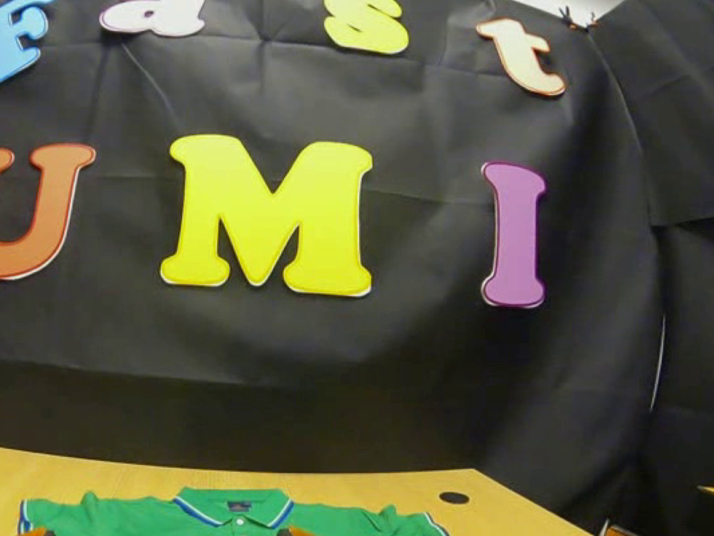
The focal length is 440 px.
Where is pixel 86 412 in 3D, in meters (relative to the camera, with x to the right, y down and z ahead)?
(-0.406, 0.251, 0.526)

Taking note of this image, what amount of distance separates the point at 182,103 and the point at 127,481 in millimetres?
711

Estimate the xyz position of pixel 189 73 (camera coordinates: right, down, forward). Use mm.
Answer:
(-264, -426, 689)

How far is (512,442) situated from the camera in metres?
0.793

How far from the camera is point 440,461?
2.411 ft

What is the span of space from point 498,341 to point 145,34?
0.956 meters

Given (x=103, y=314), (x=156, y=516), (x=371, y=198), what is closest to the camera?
(x=156, y=516)

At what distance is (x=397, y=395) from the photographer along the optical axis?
2.359 ft

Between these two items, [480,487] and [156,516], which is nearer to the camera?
[156,516]

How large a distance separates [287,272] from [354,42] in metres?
0.583

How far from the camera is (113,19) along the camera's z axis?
64.4 centimetres

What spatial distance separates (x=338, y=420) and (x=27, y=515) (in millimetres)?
499

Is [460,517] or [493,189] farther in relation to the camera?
[493,189]

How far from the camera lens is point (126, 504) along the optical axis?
377 millimetres

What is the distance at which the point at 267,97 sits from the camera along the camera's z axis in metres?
0.722

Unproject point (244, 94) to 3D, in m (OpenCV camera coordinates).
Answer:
(-0.169, -0.361, 0.707)

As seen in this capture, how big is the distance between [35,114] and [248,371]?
0.648m

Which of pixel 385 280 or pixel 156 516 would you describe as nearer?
pixel 156 516

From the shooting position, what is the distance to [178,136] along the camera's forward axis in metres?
0.658

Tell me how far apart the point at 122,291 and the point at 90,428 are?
258mm

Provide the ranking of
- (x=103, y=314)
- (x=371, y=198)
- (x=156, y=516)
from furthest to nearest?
1. (x=371, y=198)
2. (x=103, y=314)
3. (x=156, y=516)

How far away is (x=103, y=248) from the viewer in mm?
580

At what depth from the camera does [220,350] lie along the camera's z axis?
2.014 ft
